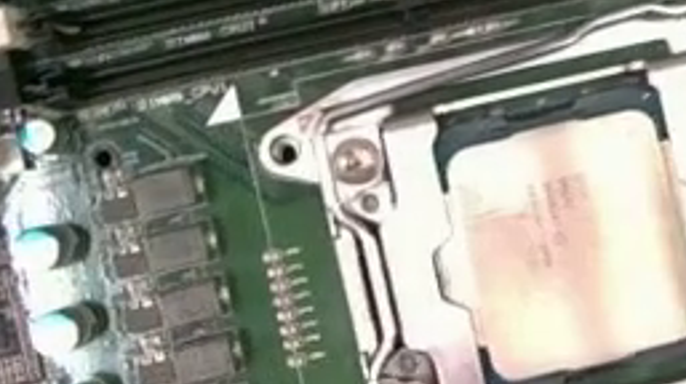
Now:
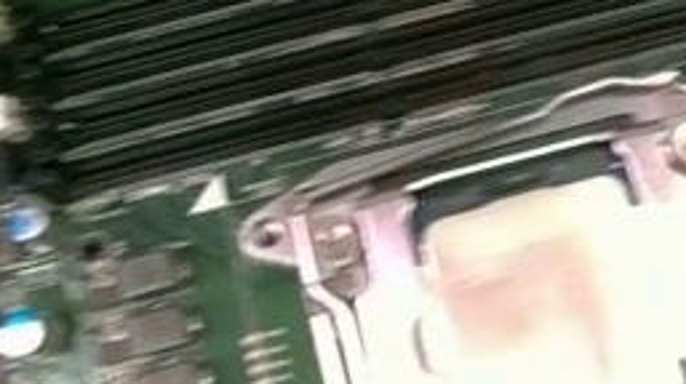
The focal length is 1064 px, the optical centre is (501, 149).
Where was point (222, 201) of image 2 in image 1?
[238, 113]
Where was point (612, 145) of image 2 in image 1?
[643, 75]
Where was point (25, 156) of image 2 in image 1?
[30, 67]
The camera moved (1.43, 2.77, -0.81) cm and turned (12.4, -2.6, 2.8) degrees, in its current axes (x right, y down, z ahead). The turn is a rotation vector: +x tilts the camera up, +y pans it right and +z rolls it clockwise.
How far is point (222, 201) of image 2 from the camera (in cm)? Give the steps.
Same point in image 1: (238, 113)
Lens distortion: small
With the camera's turn undone = (238, 113) rotated by (-12.4, 2.6, -2.8) degrees = (289, 357)
Shift in y = 357 − 201 = 156 px
Pixels from centre = 357 − 149 = 208 px
Depth = (focal length × move down − pixels from centre × move ahead) / shift = (1064 × 2.77 − 208 × (-0.81)) / 156 = (2947.28 − (-168.48)) / 156 = 3115.76 / 156 = 20.0 cm
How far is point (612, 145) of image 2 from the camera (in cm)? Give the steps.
Same point in image 1: (643, 75)
Lens distortion: small
With the camera's turn undone = (643, 75) rotated by (-12.4, 2.6, -2.8) degrees = (696, 299)
Shift in y = 299 − 145 = 154 px
Pixels from centre = 299 − 149 = 150 px
Depth = (focal length × move down − pixels from centre × move ahead) / shift = (1064 × 2.77 − 150 × (-0.81)) / 154 = (2947.28 − (-121.5)) / 154 = 3068.78 / 154 = 19.9 cm
